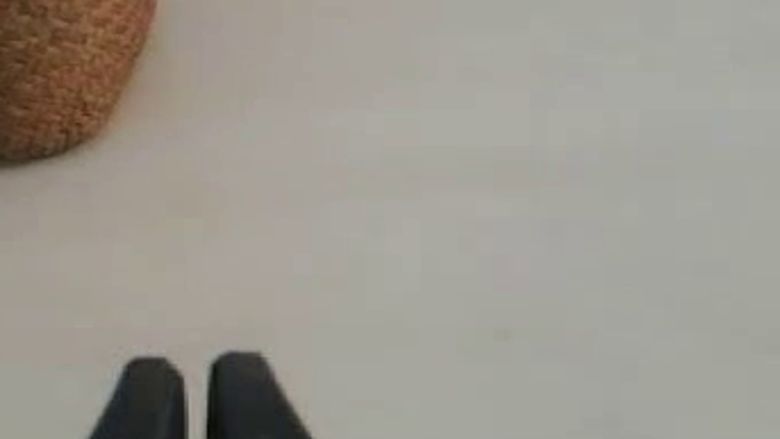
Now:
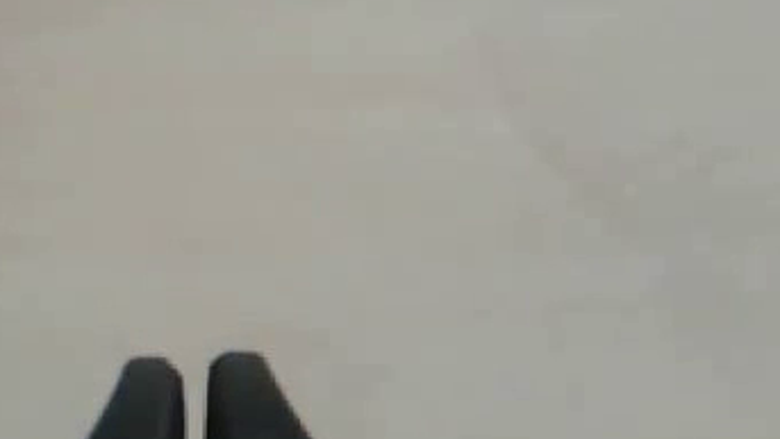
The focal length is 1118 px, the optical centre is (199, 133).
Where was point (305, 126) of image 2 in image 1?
[608, 218]
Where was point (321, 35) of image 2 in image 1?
[619, 118]
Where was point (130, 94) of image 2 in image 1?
[421, 182]
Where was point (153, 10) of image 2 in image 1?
[439, 94]
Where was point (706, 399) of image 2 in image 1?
out of view
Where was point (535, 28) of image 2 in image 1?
out of view
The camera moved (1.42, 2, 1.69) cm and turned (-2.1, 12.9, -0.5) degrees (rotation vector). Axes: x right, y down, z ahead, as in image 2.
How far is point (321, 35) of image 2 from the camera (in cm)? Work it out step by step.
Same point in image 1: (619, 118)
Lens distortion: small
With the camera's turn undone = (619, 118) rotated by (2.1, -12.9, 0.5) degrees = (351, 81)
Parallax in y = 81 - 35 = 46 px
Pixels from centre = 81 - 133 = -52 px
Depth = (focal length · move down - pixels from centre · move ahead) / parallax = (1118 · 2 - (-52) · 1.69) / 46 = (2236 - (-87.88)) / 46 = 2323.88 / 46 = 50.5 cm
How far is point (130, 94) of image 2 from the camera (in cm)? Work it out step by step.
Same point in image 1: (421, 182)
Lens distortion: small
With the camera's turn undone = (421, 182) rotated by (2.1, -12.9, 0.5) degrees = (166, 141)
Parallax in y = 141 - 94 = 47 px
Pixels from centre = 141 - 133 = 8 px
Depth = (focal length · move down - pixels from centre · move ahead) / parallax = (1118 · 2 - 8 · 1.69) / 47 = (2236 - 13.52) / 47 = 2222.48 / 47 = 47.3 cm
